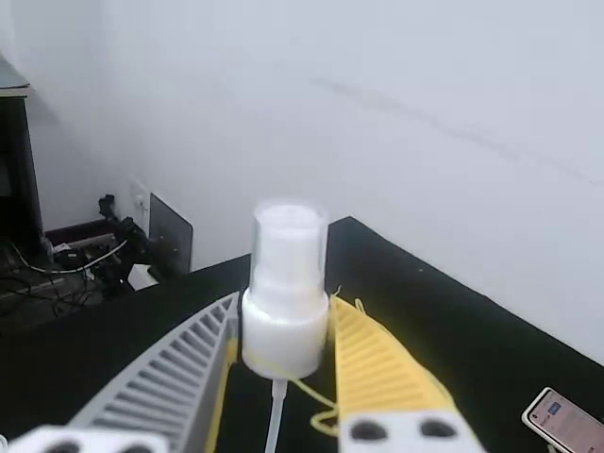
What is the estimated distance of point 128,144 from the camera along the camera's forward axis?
147.9cm

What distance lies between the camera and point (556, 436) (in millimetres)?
460

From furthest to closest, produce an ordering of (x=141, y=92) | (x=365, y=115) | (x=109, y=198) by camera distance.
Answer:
(x=109, y=198)
(x=141, y=92)
(x=365, y=115)

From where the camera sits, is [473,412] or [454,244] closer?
[473,412]

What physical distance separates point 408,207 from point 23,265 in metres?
1.451

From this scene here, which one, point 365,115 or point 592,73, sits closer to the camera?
point 592,73

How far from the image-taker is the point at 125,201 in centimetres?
164.6

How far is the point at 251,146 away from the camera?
99.2 centimetres

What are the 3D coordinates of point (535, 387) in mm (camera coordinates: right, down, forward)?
(295, 201, 518)

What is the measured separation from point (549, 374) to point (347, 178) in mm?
436

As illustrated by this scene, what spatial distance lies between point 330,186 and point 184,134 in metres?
0.543

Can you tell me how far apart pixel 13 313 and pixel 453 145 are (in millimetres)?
1471

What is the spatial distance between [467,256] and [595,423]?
0.264 metres

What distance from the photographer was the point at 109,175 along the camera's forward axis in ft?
5.346

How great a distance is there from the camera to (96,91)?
57.93 inches

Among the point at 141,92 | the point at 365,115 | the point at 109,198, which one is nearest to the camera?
the point at 365,115

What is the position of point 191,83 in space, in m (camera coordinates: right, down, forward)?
(-0.256, -0.352, 1.102)

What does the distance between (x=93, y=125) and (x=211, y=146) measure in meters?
0.655

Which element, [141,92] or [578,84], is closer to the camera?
[578,84]

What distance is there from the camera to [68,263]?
1.620 m

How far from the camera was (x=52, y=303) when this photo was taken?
1.494 meters

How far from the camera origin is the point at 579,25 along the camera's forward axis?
0.488 m

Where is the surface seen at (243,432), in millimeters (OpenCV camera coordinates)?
(-48, 214, 435)
